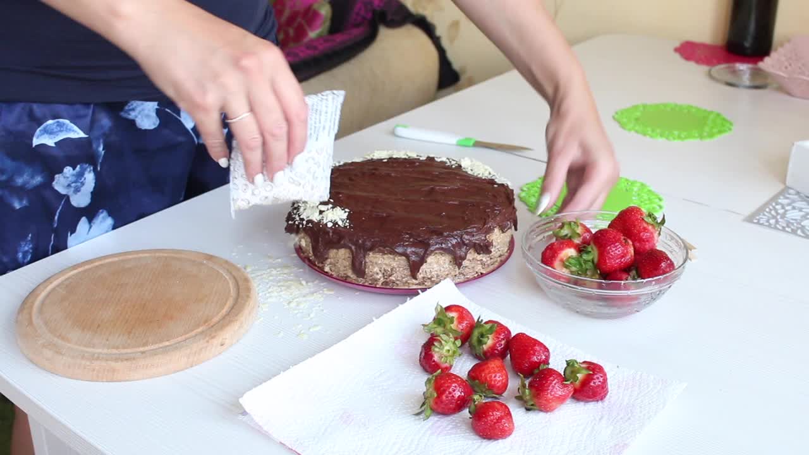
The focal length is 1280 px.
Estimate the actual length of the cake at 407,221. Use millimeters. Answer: close to 216 mm
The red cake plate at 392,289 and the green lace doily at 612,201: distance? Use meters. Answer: approx 0.309 m
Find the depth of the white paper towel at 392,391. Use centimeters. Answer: Around 104.7 cm.
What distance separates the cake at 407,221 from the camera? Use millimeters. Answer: Close to 1189 mm.
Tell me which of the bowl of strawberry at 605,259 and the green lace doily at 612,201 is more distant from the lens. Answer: The green lace doily is deeper.
